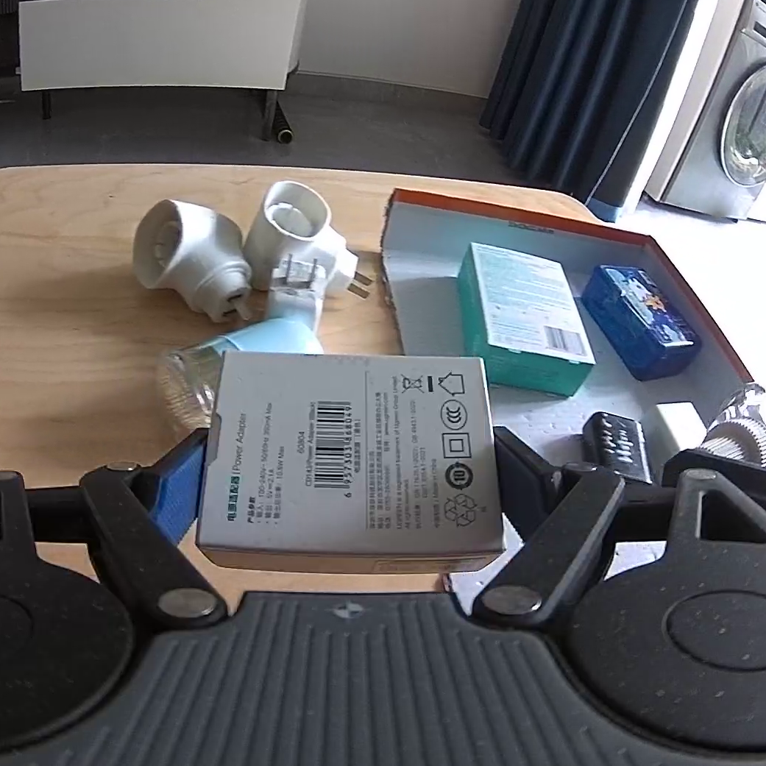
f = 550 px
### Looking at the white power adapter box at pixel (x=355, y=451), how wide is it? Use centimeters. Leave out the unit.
6.7

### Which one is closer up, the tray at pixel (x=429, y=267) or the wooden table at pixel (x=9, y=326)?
wooden table

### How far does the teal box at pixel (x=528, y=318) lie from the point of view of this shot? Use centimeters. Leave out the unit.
29.8

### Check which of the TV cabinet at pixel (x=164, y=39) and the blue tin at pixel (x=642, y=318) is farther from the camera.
TV cabinet

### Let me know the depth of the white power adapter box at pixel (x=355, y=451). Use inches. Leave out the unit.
4.8

